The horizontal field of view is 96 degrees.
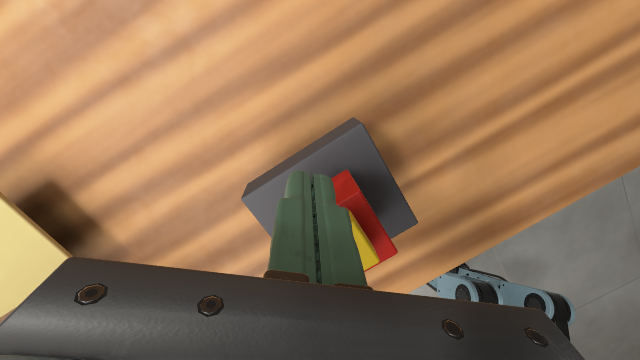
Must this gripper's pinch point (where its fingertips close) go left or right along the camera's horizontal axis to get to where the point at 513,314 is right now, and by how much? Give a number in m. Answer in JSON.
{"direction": "right", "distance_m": 0.053}

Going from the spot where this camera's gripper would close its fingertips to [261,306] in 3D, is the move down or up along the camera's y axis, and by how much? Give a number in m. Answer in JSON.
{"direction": "down", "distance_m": 0.020}

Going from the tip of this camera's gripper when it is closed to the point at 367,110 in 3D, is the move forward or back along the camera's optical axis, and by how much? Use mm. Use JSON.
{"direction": "forward", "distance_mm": 154}

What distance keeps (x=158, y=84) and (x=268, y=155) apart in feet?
0.409

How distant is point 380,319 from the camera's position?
0.060 meters

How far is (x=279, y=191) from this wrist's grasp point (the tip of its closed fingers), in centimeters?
9.6

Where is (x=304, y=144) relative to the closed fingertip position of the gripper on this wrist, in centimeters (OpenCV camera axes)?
(-1.0, -4.3, 16.0)

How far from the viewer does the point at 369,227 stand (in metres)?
0.202

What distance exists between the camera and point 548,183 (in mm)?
355

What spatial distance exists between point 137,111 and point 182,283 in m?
0.289

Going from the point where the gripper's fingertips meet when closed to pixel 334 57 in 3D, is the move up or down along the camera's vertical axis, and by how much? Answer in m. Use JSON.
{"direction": "up", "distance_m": 0.126}

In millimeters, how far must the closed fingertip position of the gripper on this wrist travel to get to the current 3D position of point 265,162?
173

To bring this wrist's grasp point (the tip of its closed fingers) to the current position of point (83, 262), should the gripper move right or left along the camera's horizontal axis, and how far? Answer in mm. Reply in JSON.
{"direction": "left", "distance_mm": 40}

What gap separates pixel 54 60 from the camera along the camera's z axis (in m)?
0.266

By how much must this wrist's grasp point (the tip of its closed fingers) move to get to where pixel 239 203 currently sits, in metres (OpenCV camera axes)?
(-0.085, 0.022, 0.175)

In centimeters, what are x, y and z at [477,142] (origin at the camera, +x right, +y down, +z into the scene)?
(17.9, -4.3, 32.9)

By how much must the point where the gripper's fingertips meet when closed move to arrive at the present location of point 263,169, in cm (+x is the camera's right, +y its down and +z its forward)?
(-5.6, -1.6, 16.5)

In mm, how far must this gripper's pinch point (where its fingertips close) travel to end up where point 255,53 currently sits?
188

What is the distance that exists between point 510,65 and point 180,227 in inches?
15.78

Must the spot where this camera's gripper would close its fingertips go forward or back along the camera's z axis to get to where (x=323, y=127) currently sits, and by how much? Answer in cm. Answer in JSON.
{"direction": "forward", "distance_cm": 15.6}
